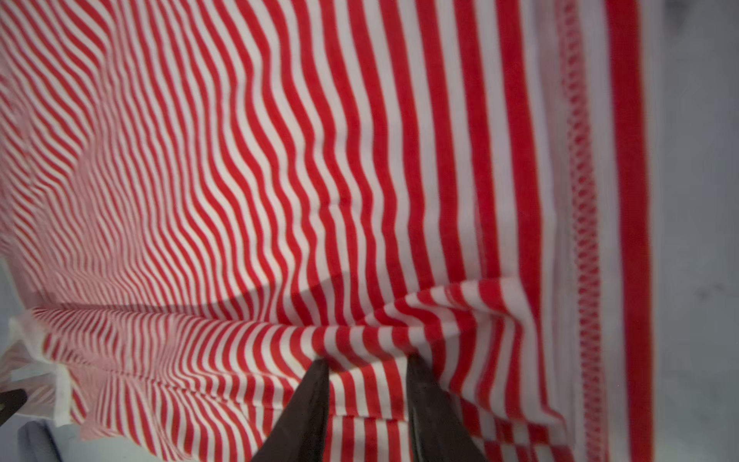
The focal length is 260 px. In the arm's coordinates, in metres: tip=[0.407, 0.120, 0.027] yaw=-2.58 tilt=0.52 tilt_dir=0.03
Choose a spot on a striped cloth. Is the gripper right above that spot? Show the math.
Striped cloth: pixel (358, 183)
Where the gripper would land: (369, 361)
Error right in the image ≈ -0.006 m
Error up in the image ≈ 0.063 m
Image right, in the arm's axes = (cos(yaw), sin(yaw)) = (cos(-2.58), sin(-2.58)) = (-0.846, -0.533)
Image up, in the arm's axes = (-sin(yaw), cos(yaw)) = (0.533, -0.846)
Move = error right × image right + error up × image up = -0.006 × (-0.846, -0.533) + 0.063 × (0.533, -0.846) = (0.039, -0.050) m
Goal = tip + move = (0.407, 0.120) + (0.039, -0.050) = (0.446, 0.070) m
Length of the move = √(0.039² + (-0.050)²) = 0.063 m
Lined up (within 0.02 m)? 0.063 ≥ 0.02, so no
